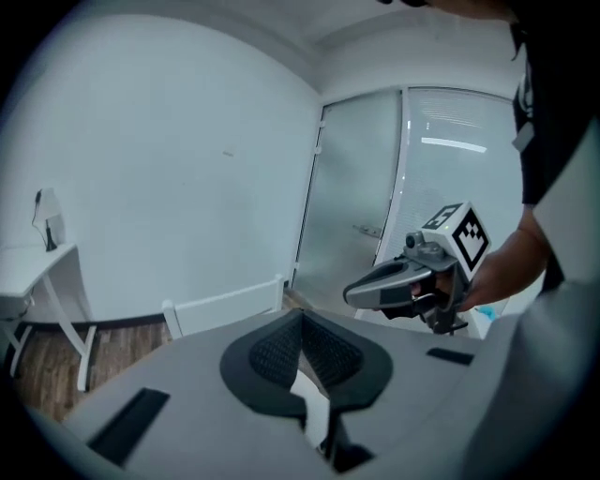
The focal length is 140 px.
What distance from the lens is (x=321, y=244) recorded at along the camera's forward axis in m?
1.57

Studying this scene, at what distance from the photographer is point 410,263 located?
163 mm

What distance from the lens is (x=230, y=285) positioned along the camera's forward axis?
135.9 centimetres

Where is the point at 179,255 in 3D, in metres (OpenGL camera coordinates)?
(-0.982, -0.132, -0.953)

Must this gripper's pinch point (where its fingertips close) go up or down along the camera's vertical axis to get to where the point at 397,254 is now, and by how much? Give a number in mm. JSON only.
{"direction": "down", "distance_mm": 71}

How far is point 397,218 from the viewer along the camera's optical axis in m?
1.02

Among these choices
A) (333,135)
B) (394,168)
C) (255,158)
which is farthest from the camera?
(333,135)

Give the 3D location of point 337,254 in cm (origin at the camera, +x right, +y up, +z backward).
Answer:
(38.3, -15.5, -141.9)

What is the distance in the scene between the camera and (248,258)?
142.1cm

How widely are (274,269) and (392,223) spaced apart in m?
1.36

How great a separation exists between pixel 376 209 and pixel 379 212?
3.6 centimetres

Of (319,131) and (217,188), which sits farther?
(319,131)

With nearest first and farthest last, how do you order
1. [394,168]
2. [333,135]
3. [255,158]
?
[394,168] → [255,158] → [333,135]

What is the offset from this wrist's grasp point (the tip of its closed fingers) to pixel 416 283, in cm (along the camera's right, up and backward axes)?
(12.6, 0.3, -2.1)

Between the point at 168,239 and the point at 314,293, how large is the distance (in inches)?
62.31

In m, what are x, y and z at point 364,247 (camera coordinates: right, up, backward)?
(0.580, -0.077, -1.206)

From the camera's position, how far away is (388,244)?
1072 mm

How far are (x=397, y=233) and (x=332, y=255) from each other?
0.66 metres

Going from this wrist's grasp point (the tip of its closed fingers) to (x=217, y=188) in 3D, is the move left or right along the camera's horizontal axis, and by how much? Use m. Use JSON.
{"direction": "left", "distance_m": 0.680}

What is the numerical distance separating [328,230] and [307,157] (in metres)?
0.89

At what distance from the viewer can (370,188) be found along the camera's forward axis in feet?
3.74

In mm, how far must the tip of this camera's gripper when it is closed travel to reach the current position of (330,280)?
1469

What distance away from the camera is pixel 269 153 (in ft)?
3.98

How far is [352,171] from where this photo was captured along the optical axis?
124.8 centimetres

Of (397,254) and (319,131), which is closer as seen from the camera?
(397,254)

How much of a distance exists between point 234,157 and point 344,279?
1517mm
